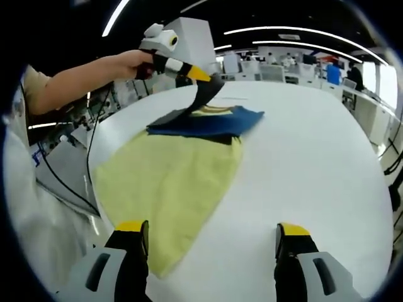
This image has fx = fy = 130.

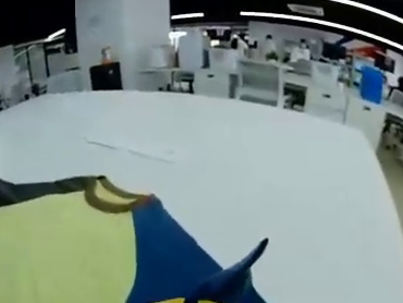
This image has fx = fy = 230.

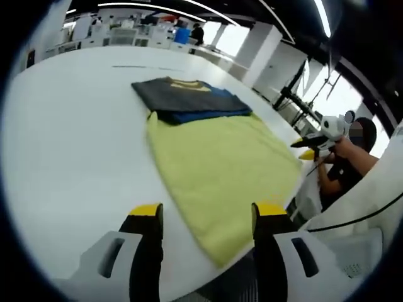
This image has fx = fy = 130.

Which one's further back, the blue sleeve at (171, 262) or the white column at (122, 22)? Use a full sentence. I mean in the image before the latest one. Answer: Given the blue sleeve at (171, 262) and the white column at (122, 22), the farther one from the lens is the white column.
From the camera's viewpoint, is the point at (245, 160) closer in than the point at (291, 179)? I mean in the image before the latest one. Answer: No
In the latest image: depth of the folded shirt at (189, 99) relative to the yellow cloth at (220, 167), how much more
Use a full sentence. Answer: The front-to-back separation from the yellow cloth at (220, 167) back to the folded shirt at (189, 99) is 3.6 in.
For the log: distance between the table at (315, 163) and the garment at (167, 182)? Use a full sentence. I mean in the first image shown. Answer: The distance from the table at (315, 163) to the garment at (167, 182) is 8.9 in.
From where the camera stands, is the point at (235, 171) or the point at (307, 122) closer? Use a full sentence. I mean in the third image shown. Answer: For the point at (235, 171) versus the point at (307, 122), closer to the camera is the point at (235, 171).
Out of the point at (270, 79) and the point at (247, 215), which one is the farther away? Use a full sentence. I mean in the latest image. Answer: Comparing the point at (270, 79) with the point at (247, 215), the object at greater depth is the point at (270, 79).
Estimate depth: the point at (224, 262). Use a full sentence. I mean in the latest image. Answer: The point at (224, 262) lies at roughly 4.3 in from the camera.
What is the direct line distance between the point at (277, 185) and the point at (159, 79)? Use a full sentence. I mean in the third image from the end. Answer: Going straight from the point at (277, 185) to the point at (159, 79) covers 166.0 in.
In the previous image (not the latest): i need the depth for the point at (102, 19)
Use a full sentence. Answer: The distance between the lens and the point at (102, 19) is 108.1 in.
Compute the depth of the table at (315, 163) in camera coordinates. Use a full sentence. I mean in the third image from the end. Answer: The table at (315, 163) is at a depth of 6.1 in.
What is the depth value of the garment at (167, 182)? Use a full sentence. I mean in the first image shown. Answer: Seen from the camera, the garment at (167, 182) lies at a depth of 7.4 in.
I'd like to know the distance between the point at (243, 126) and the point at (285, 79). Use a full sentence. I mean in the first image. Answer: The 3D distance between the point at (243, 126) and the point at (285, 79) comes to 84.9 in.
